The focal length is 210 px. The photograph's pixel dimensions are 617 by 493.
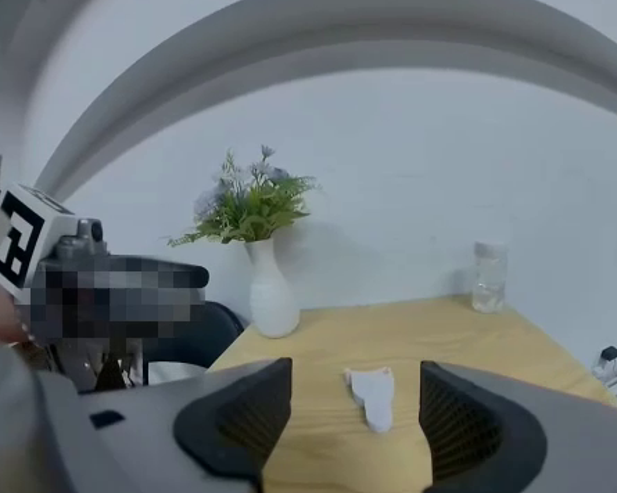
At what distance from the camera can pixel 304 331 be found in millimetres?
418

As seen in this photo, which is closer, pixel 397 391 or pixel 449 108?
pixel 397 391

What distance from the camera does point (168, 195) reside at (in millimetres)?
606

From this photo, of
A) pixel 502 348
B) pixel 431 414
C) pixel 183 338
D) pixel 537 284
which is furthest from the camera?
pixel 183 338

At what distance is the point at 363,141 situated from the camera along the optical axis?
0.435 m

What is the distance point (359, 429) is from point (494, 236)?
0.486m

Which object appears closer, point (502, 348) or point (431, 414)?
point (431, 414)

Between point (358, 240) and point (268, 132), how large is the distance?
0.343 m

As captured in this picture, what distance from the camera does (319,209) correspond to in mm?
481

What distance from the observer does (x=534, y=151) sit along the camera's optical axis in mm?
307

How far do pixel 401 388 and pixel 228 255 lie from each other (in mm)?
504

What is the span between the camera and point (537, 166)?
1.016 feet

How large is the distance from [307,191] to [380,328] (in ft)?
1.113

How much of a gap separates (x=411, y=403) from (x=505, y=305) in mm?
324

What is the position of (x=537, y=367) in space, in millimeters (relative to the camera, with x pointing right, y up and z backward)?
(295, -161, -145)

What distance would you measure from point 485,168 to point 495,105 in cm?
17.3

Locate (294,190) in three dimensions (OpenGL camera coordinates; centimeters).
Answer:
(-2.5, 9.6, -36.2)

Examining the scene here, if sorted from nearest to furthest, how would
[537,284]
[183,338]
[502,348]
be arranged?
[502,348]
[537,284]
[183,338]

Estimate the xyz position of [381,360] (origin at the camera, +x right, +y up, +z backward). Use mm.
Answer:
(106, -176, -277)

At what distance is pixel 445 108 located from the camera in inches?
14.56

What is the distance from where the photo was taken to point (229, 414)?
0.166 ft

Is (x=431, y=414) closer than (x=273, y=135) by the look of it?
Yes

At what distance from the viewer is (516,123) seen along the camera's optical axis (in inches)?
12.41
